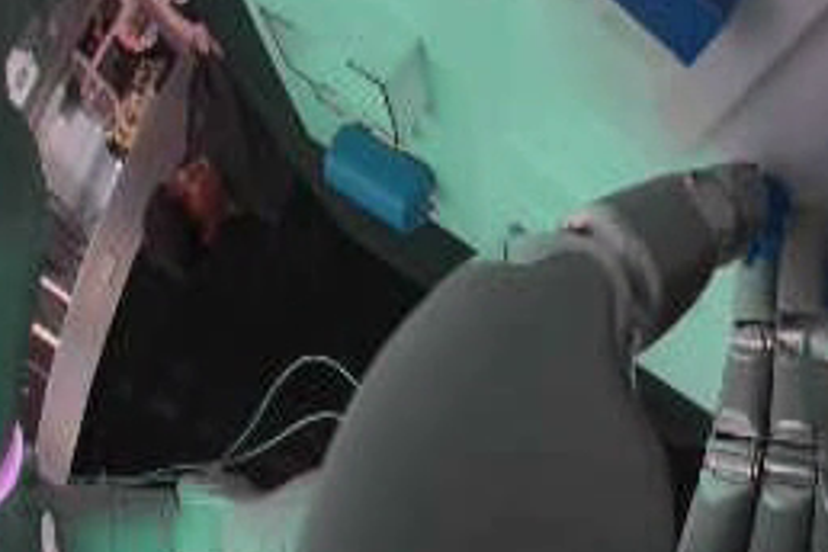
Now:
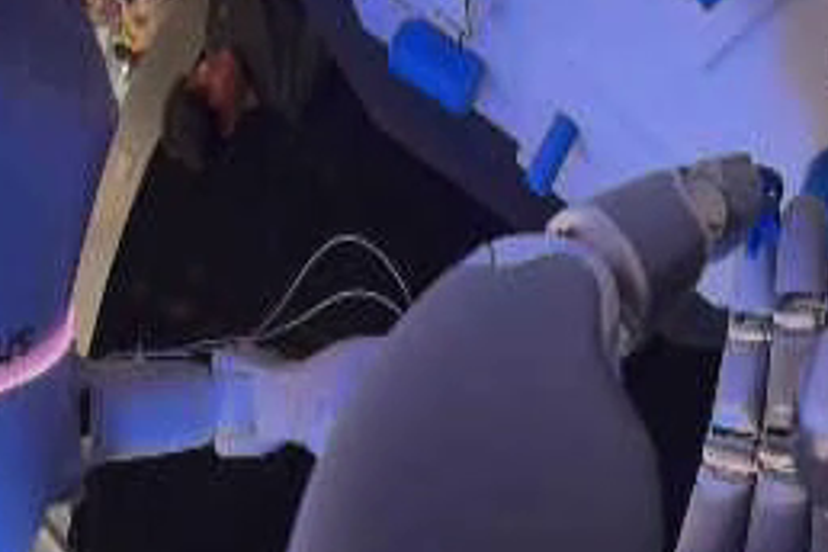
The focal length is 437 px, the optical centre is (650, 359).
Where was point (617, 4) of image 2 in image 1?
[566, 80]
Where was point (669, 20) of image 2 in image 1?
[636, 93]
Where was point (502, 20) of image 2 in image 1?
[439, 117]
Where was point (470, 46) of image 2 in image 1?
[408, 151]
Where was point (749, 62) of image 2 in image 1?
[751, 139]
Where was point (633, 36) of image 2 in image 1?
[592, 121]
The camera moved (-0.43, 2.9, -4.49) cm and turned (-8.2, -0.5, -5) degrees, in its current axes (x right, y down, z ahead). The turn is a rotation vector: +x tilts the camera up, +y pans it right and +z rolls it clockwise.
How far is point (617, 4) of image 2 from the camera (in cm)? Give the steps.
Match in image 1: (566, 80)
Lens distortion: too large to triangulate
Estimated depth ≈ 15.2 cm
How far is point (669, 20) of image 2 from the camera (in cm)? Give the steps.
Match in image 1: (636, 93)
Lens distortion: too large to triangulate
Estimated depth ≈ 14.7 cm
